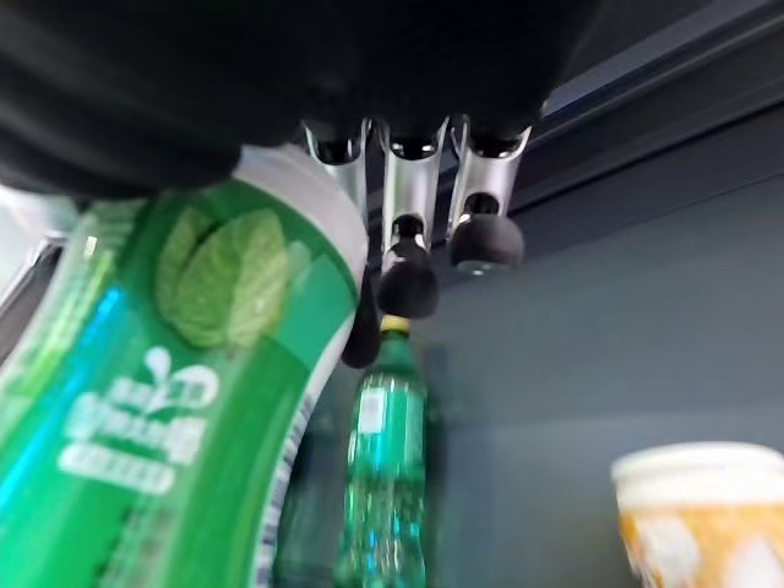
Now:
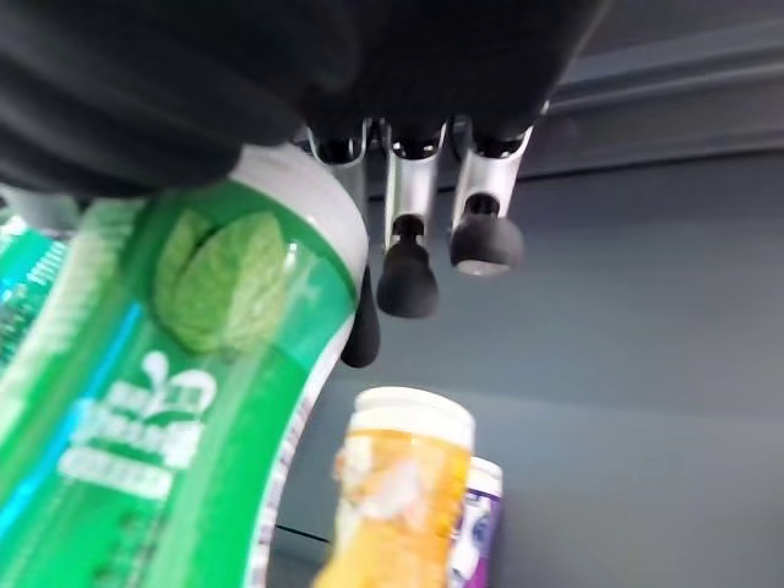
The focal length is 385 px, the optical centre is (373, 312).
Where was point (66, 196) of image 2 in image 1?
on the gripper
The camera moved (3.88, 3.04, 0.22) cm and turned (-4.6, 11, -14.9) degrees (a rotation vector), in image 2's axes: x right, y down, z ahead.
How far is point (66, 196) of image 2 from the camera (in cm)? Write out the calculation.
Match in image 1: it moves with the camera, so can't triangulate
Depth ≈ 6.6 cm
